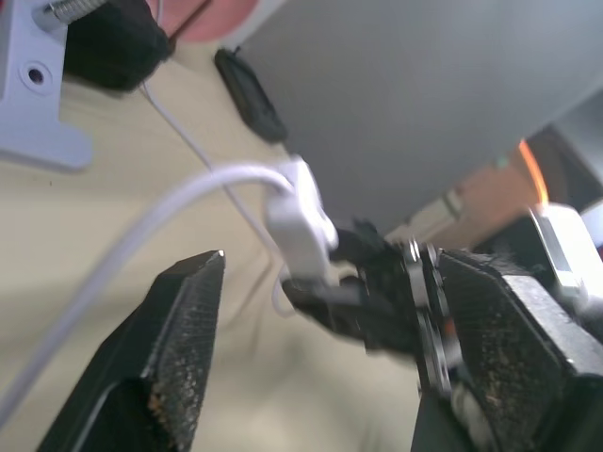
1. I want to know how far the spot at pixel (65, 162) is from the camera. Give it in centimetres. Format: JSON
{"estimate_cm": 22.6}
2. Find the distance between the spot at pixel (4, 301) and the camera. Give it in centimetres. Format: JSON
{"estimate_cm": 16.0}
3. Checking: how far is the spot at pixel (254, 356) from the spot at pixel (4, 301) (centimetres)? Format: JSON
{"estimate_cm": 16.6}
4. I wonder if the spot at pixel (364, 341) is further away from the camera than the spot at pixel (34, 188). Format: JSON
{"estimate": false}
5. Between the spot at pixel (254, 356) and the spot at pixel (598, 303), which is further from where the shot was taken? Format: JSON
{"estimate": "spot at pixel (254, 356)"}
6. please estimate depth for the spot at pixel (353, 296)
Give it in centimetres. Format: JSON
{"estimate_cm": 16.4}
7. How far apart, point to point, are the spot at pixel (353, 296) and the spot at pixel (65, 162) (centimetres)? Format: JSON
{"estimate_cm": 19.2}
